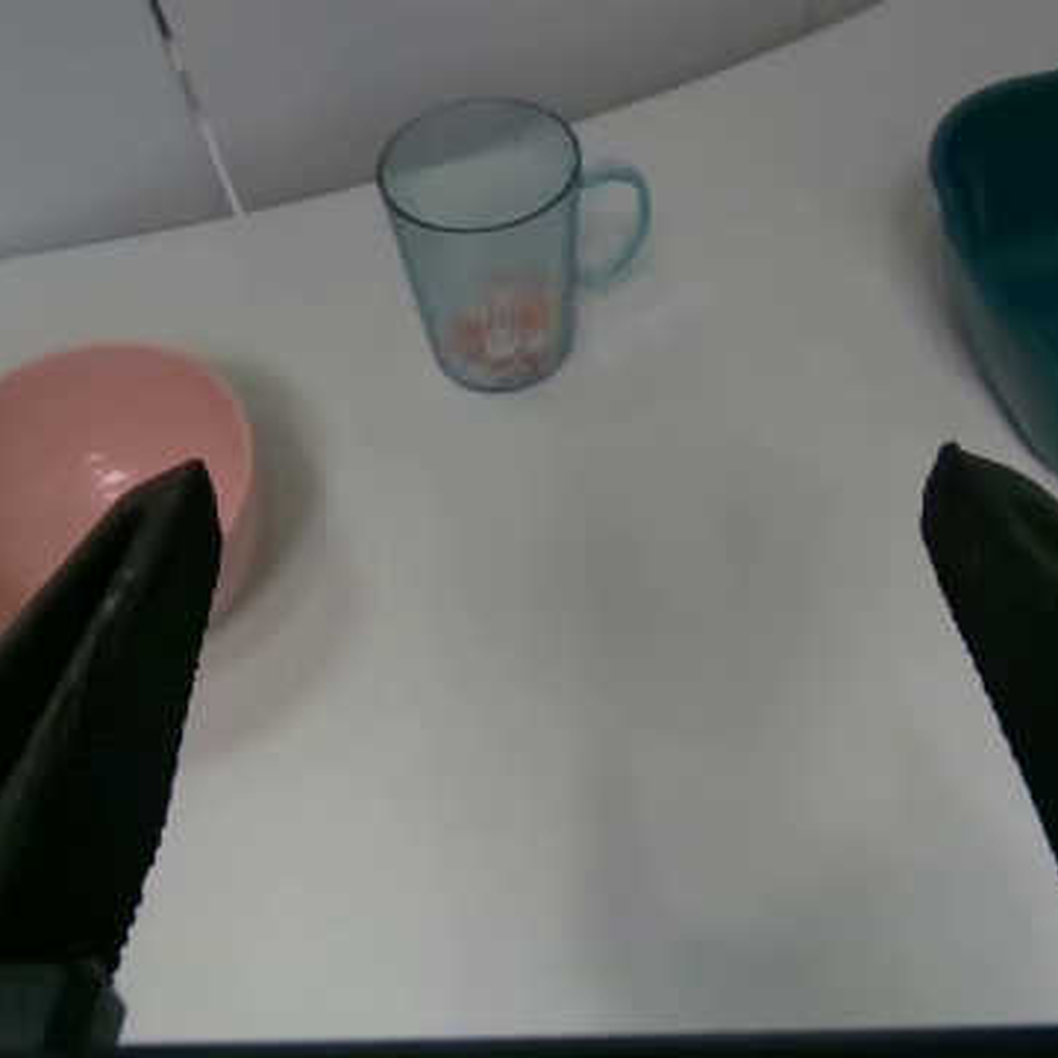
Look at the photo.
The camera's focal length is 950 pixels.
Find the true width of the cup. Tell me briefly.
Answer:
99 mm
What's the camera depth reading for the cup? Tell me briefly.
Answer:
Roughly 431 mm.
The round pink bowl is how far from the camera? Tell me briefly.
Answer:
Depth: 423 mm.
